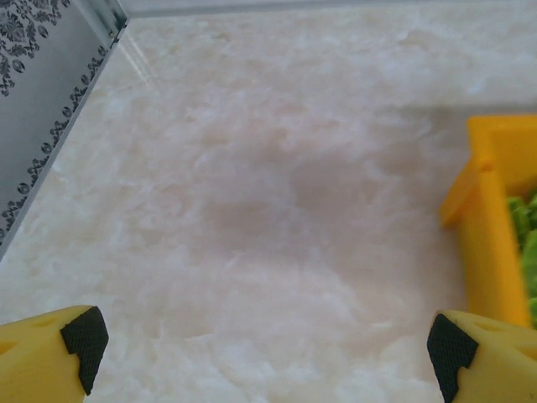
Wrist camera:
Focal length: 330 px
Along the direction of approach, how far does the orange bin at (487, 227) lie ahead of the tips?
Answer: It's 2.9 in.
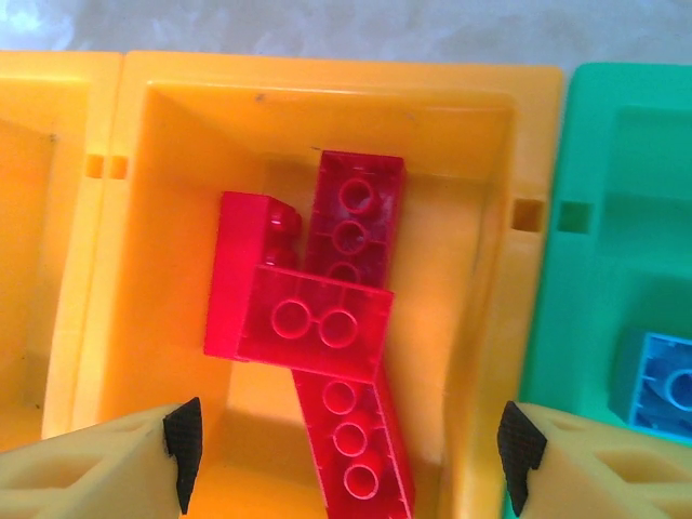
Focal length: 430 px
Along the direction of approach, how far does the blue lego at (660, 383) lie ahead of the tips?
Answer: It's 1.5 in.
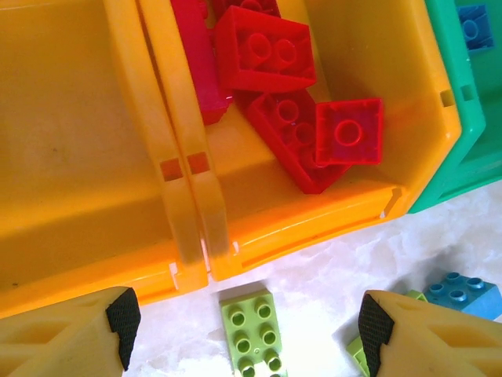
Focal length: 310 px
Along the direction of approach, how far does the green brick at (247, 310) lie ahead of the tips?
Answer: It's 2.5 in.
